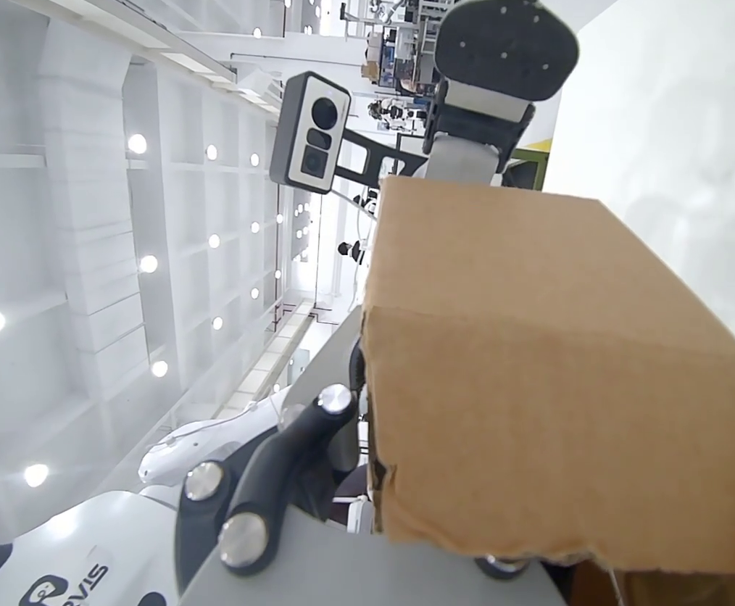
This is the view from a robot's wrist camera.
Operator: Which of the two, the carton at pixel (551, 398) or point (486, 254), is further from the camera?
Robot: That would be point (486, 254).
Operator: Which is further off, point (144, 4) or point (8, 262)?
Robot: Point (144, 4), I'd say.
Operator: How much distance lies between the carton at pixel (551, 398) and point (231, 38), point to point? Give it in metres.
Robot: About 7.18 m, straight-line.
Operator: depth of point (297, 499)
Give it in metres.
Robot: Looks like 0.07 m.
Operator: What's the distance from my viewpoint to point (409, 52)? Give it in metres.
Robot: The depth is 4.86 m.
